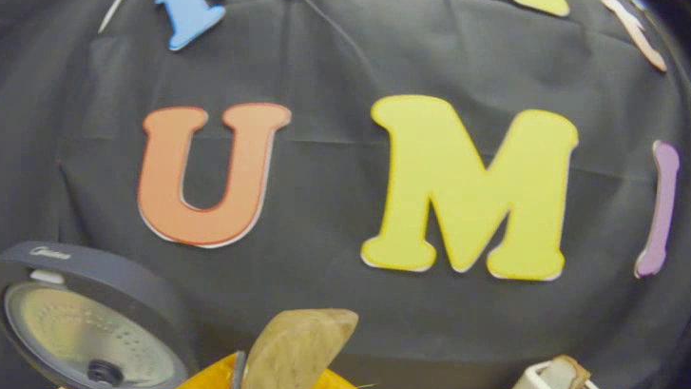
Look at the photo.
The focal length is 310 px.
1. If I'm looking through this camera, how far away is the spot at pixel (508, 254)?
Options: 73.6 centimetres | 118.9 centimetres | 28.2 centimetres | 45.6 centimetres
45.6 centimetres
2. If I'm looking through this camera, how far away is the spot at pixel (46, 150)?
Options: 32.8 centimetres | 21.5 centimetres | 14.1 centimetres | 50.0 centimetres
50.0 centimetres
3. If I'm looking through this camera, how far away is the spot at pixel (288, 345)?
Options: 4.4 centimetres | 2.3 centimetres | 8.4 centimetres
8.4 centimetres
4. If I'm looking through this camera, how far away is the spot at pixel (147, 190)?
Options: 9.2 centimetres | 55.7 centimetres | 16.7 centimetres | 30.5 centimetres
55.7 centimetres
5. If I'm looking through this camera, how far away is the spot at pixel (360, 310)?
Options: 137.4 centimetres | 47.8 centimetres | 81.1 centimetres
47.8 centimetres
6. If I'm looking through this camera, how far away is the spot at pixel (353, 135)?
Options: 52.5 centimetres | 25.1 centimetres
52.5 centimetres
